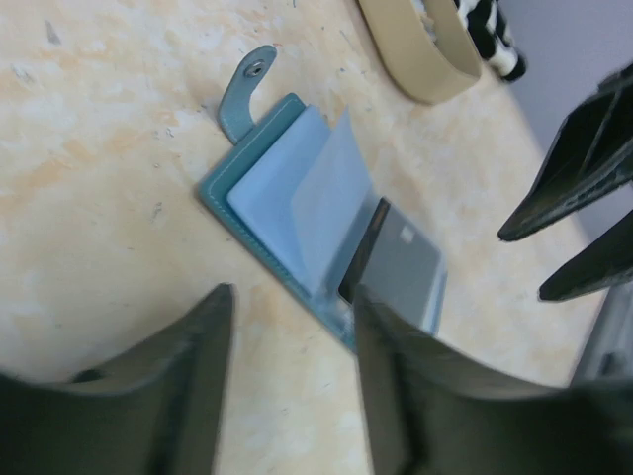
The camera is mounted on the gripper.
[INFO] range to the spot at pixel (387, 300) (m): 0.226
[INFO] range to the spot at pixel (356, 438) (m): 0.200
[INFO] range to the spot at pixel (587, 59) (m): 0.612
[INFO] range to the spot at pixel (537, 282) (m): 0.426
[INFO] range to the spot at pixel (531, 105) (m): 0.663
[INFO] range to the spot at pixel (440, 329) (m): 0.281
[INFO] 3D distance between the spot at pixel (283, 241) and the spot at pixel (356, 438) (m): 0.098
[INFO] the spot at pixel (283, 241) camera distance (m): 0.196
